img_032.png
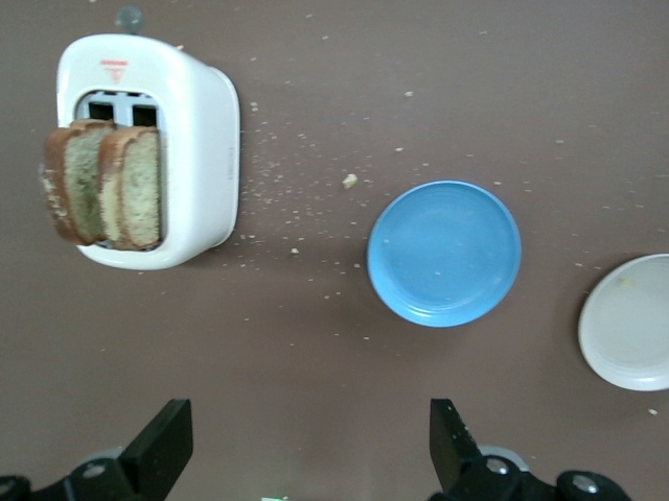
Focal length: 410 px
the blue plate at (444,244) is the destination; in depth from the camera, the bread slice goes farther
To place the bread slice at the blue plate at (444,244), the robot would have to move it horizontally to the right in the image.
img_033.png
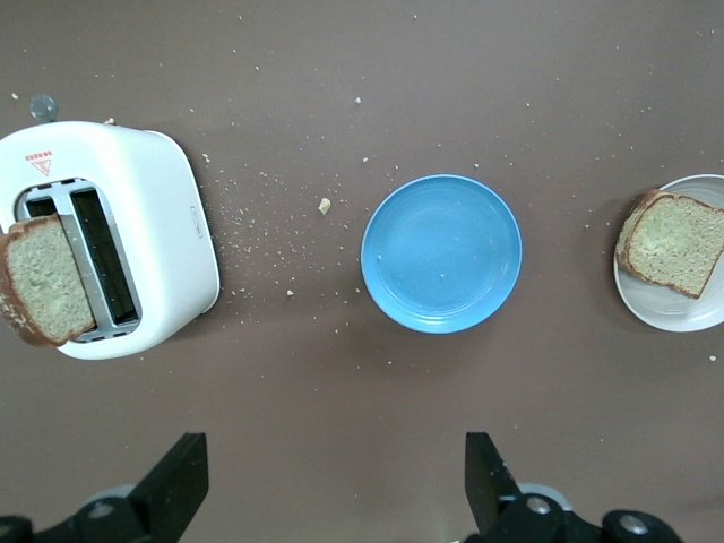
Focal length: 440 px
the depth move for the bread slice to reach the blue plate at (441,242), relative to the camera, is farther
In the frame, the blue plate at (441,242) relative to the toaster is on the right.
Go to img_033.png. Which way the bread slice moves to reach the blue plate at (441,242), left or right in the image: right.
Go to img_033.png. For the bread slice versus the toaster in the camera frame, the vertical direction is down.
